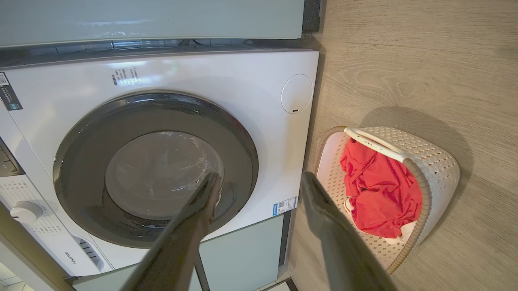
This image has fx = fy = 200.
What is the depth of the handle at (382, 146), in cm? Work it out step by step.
Actual size ≈ 10.4 cm
Opposite edges: (345, 128), (405, 157)
Size in pixels = sqrt((405 - 345)^2 + (157 - 128)^2) = 67 px
Distance from the camera = focal length * actual size / size in pixels = 200 * 10.4 / 67 = 31.0 cm
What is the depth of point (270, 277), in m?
1.050
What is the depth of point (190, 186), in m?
0.609
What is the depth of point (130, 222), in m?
0.553
